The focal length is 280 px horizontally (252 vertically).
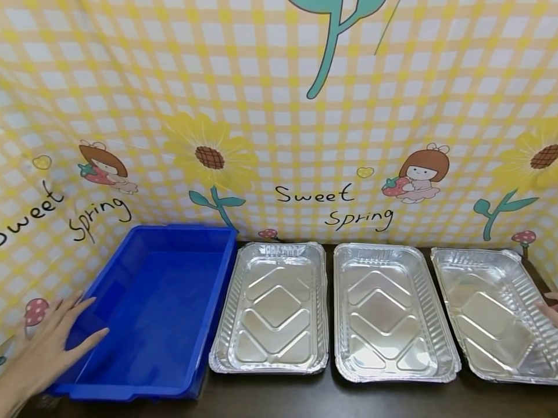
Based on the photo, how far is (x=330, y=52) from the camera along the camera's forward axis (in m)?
0.365

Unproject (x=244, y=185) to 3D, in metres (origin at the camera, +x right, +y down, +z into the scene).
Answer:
(-0.067, -0.054, 0.576)

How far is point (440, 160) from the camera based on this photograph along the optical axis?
50.4 centimetres

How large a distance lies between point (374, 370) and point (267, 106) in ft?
1.737

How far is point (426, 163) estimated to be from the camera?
51.4cm

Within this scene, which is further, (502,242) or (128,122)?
(502,242)

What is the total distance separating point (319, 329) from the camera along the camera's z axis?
0.540 m

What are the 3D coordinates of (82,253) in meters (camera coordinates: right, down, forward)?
(-0.410, 0.104, 0.633)

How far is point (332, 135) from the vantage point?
1.525 feet

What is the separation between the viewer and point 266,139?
47.5cm

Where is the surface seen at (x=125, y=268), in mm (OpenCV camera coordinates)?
(-335, 146, 658)

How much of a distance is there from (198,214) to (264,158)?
270 mm

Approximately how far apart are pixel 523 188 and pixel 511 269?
0.713ft

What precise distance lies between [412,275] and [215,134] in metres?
0.545

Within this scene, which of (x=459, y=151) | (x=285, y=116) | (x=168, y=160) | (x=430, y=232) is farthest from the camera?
(x=430, y=232)

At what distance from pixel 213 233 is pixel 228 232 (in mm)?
39

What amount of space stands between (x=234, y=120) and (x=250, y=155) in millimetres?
76

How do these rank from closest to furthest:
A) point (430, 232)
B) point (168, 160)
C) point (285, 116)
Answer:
1. point (285, 116)
2. point (168, 160)
3. point (430, 232)

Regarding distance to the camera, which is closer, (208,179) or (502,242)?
(208,179)

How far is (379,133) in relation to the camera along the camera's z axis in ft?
1.518

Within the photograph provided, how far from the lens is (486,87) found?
1.329ft

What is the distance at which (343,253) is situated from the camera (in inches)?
26.23

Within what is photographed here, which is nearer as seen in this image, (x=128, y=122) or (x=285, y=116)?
(x=285, y=116)
